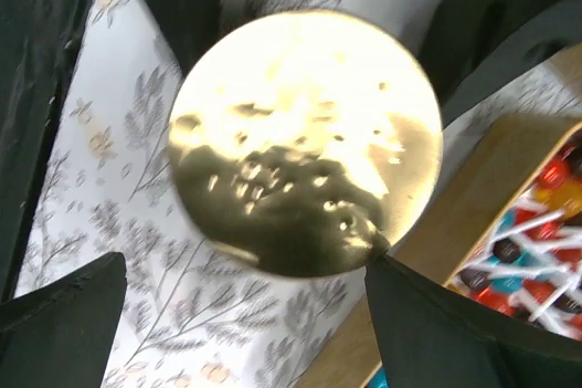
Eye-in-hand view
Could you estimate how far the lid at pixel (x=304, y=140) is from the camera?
approx. 4.9 inches
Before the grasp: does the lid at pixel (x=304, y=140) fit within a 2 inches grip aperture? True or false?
false
